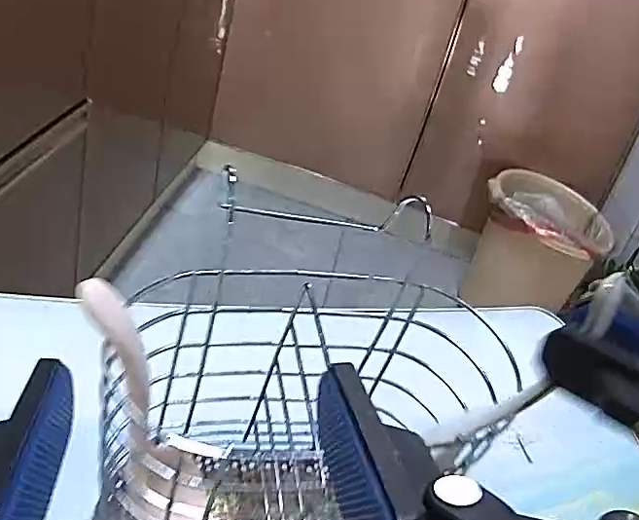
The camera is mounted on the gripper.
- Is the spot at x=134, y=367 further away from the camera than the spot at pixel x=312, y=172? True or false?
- false
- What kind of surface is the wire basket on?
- It's on a white or pale blue tabletop.
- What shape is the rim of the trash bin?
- The rim is round.
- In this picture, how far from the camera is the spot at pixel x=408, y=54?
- 111.5 centimetres
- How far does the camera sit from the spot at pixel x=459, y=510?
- 8.0 centimetres
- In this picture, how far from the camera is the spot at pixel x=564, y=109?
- 111.3 centimetres
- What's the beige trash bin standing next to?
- It's standing next to the brown cabinet doors.
